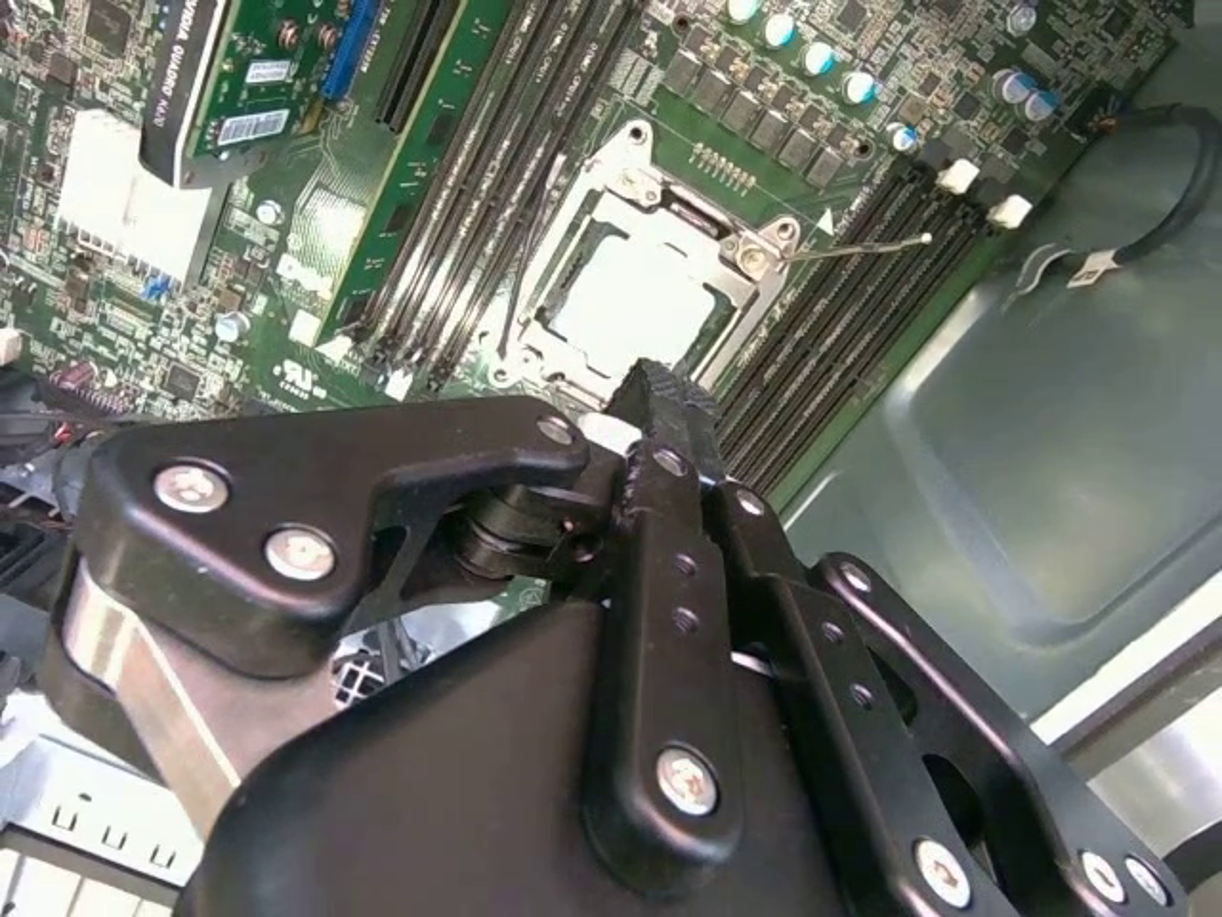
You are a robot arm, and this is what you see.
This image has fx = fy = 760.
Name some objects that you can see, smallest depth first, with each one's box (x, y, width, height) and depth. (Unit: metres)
black cable: [1060, 105, 162, 168], 0.176 m
green motherboard: [0, 0, 1188, 502], 0.242 m

